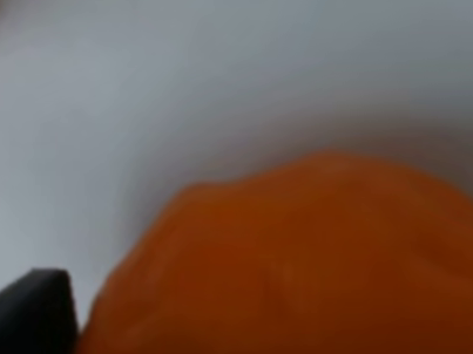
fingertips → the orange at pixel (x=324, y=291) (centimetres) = 3
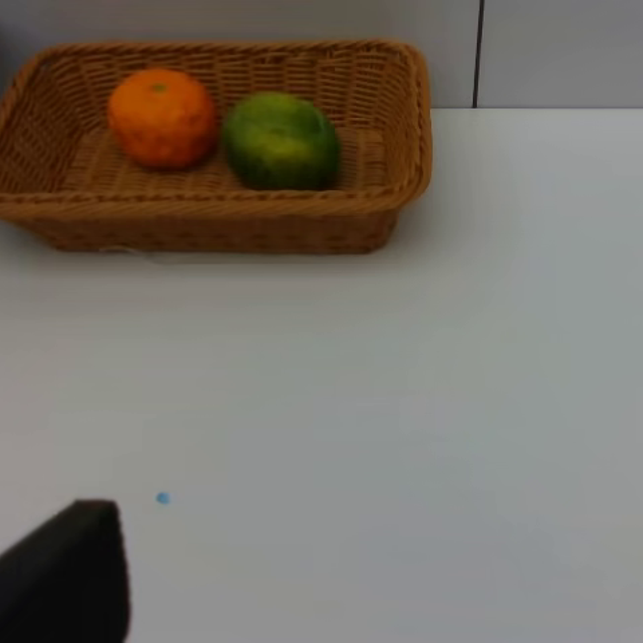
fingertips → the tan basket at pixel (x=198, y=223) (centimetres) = 42
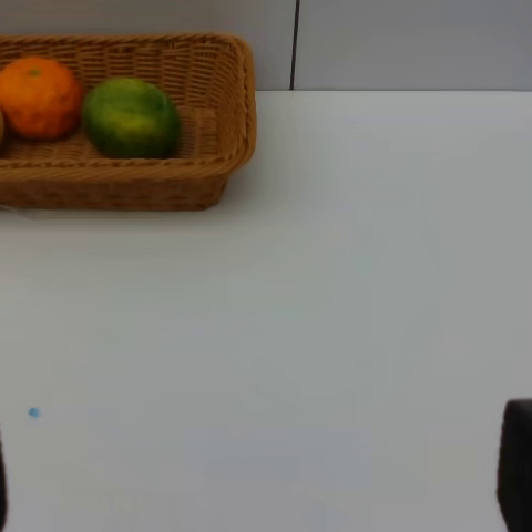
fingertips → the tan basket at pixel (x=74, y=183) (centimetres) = 41
